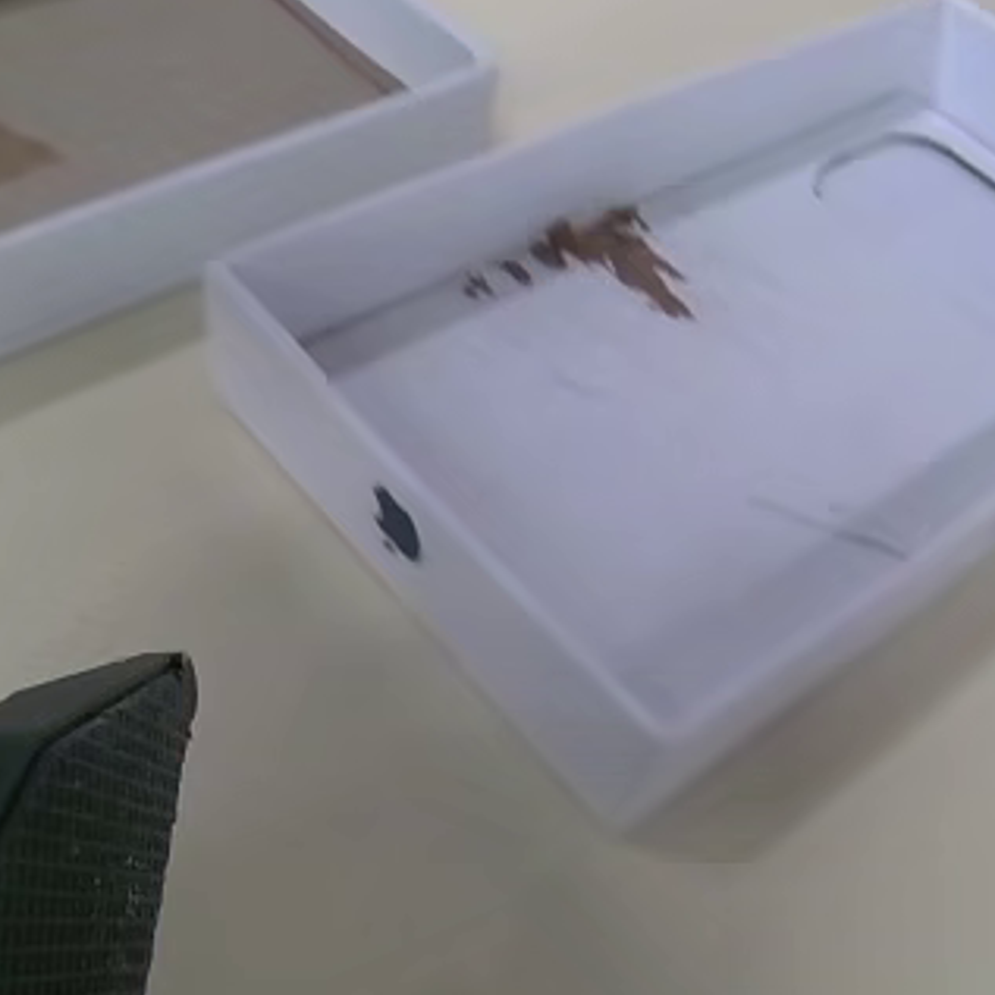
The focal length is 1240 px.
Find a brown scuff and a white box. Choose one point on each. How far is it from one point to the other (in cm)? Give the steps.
Brown scuff: at (613, 243), depth ≈ 24.6 cm
White box: at (955, 268), depth ≈ 26.2 cm
Difference in the image plane ≈ 7.4 cm
Depth difference = 26.2 − 24.6 = 1.6 cm
Total distance = √(difference in the image plane² + depth difference²) = √(7.4² + 1.6²) = 7.6 cm
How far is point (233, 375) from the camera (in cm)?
19.9
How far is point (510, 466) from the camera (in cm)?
20.9
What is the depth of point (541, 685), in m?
0.169
